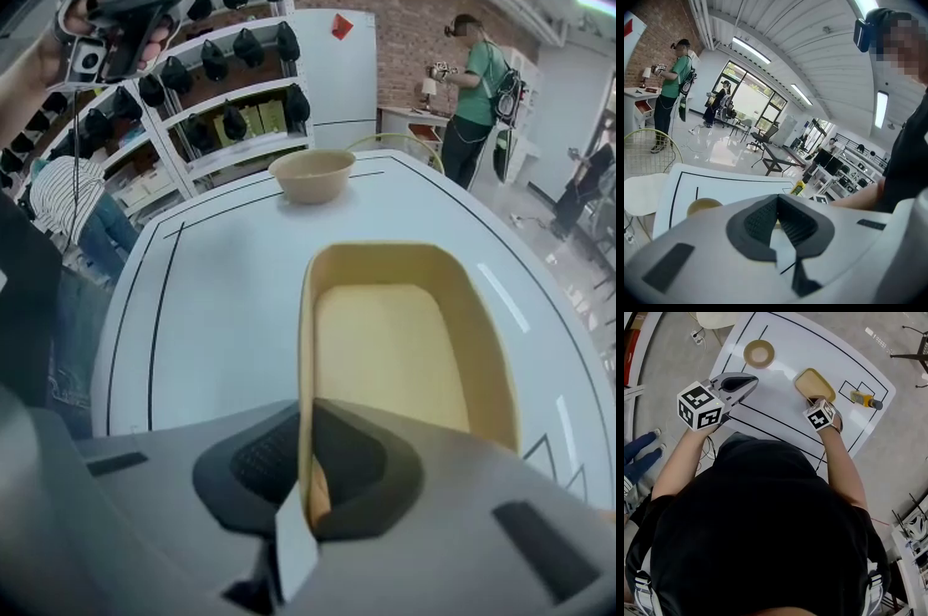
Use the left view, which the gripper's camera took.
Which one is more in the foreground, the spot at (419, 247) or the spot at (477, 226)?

the spot at (419, 247)

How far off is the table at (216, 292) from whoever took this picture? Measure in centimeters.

18.8 cm

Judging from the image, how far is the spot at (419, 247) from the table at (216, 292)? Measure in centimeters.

19.2 cm

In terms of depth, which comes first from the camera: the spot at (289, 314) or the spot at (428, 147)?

the spot at (289, 314)

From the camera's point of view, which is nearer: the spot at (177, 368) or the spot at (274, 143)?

the spot at (177, 368)

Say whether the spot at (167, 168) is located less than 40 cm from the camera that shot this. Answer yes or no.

no

